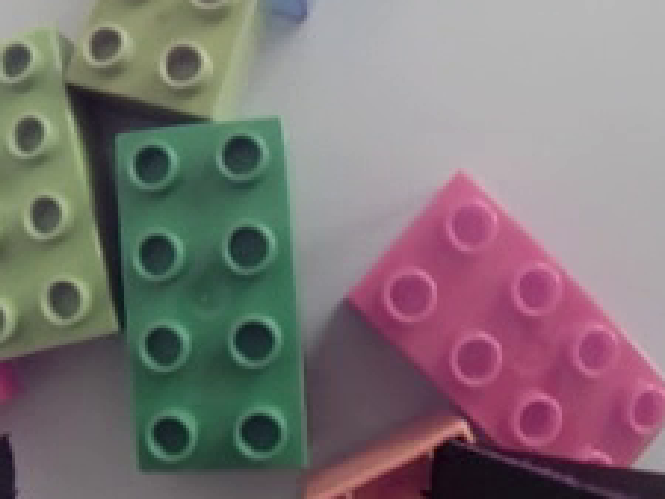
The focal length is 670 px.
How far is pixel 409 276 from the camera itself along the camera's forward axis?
0.376 feet

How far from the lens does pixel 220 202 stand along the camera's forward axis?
115 mm

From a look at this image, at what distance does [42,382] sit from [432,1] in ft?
0.388

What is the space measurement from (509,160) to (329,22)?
0.047 meters

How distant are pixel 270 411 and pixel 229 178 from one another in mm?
40

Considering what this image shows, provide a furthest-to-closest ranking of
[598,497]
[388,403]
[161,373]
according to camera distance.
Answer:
[388,403] > [161,373] > [598,497]

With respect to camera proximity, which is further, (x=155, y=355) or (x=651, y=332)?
(x=651, y=332)

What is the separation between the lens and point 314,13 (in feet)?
0.453

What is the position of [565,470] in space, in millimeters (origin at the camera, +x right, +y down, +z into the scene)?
(32, 28, 81)

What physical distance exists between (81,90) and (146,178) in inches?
0.95

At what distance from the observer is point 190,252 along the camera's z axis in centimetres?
11.5

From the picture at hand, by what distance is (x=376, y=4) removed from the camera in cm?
13.8

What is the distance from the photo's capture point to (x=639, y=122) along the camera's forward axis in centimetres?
13.7

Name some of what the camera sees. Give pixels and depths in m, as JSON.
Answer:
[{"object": "long light green brick", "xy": [19, 193], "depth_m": 0.115}, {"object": "small light green brick", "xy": [169, 31], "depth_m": 0.118}, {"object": "long dark green brick", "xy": [208, 287], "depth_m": 0.114}]

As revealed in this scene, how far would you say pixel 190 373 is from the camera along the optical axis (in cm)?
11.3

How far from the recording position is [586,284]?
5.31 inches

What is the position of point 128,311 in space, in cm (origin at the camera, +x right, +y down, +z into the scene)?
(-3.6, 1.1, 11.4)

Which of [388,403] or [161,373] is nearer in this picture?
[161,373]
